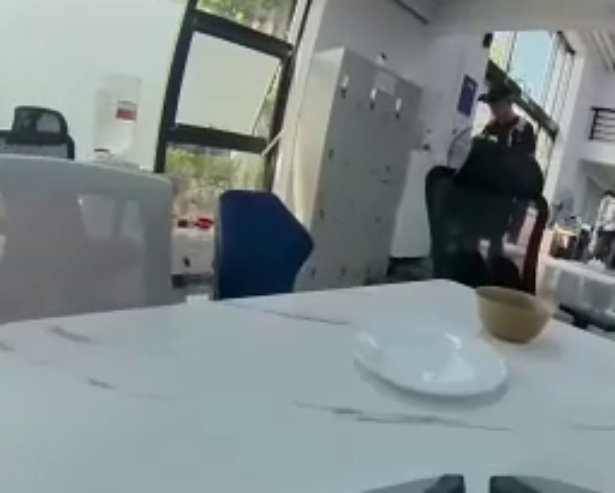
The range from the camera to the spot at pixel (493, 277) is 1.13 m.
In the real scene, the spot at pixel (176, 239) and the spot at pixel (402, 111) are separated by 2.02 m, point to point.
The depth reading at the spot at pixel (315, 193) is 2.78 m.
